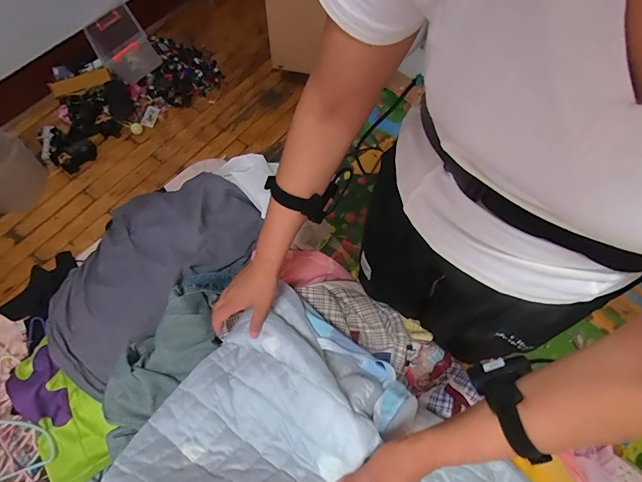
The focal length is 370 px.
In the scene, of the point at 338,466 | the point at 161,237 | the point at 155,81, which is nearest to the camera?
the point at 338,466

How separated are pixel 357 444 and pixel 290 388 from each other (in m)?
0.118

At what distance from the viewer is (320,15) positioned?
159.0 cm

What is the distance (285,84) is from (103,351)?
168.4cm

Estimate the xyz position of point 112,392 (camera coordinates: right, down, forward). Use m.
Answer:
(-0.346, 0.250, 0.614)

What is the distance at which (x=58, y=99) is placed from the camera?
1865 millimetres

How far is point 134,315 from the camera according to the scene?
2.369 feet

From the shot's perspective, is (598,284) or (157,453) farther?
(157,453)

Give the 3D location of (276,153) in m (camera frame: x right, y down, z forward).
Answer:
(-0.210, -0.415, 1.758)

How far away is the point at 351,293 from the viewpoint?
0.797m

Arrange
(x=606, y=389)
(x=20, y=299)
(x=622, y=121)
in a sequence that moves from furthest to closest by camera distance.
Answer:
(x=20, y=299) → (x=606, y=389) → (x=622, y=121)

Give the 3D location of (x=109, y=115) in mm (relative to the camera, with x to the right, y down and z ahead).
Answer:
(-1044, -618, 1827)

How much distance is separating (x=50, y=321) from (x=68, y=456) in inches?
10.61

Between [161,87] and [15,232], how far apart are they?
969mm

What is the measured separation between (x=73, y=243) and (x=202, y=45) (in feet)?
4.287

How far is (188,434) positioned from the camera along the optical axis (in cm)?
51.0

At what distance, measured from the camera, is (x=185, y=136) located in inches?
71.71

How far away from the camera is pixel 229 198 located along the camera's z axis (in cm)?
80.1

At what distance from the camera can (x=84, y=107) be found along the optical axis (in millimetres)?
1818

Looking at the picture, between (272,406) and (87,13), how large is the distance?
217.7cm

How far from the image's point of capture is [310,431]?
0.498 m

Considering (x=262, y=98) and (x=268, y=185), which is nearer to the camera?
(x=268, y=185)

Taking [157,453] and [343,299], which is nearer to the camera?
[157,453]
